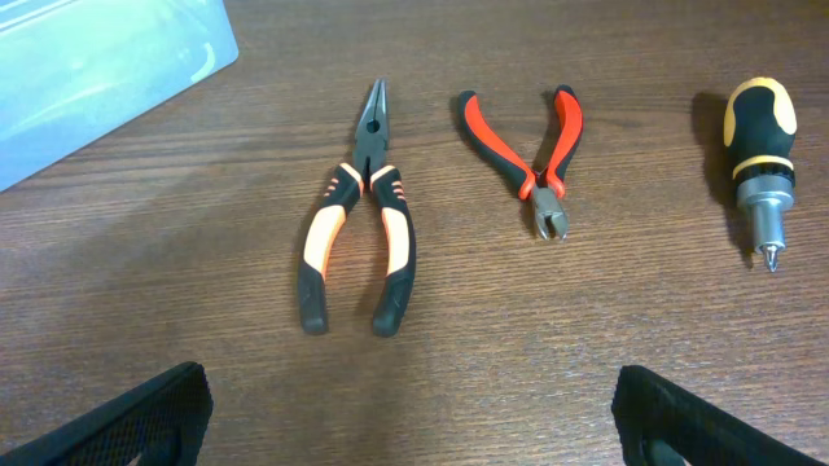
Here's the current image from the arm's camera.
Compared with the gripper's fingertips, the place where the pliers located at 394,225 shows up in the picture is higher.
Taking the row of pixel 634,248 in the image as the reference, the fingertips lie below it.
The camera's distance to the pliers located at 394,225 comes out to 20.4 cm.
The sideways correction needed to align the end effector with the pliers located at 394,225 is 0.9 cm left.
